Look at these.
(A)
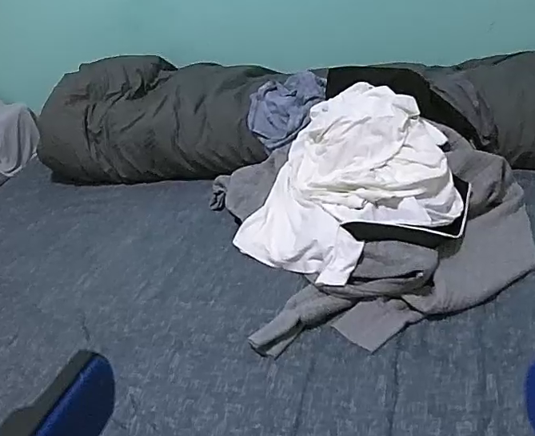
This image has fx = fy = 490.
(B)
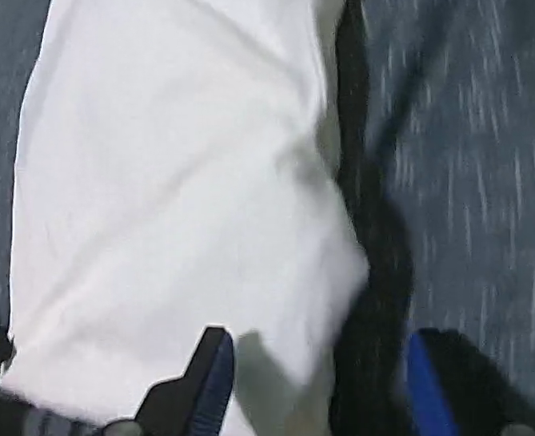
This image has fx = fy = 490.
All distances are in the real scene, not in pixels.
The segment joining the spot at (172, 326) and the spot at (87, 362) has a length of six centimetres.
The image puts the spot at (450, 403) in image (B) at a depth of eight centimetres.
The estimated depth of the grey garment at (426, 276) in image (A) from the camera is sixty-seven centimetres.
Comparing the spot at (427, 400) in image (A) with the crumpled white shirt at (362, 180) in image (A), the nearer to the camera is the spot at (427, 400) in image (A).
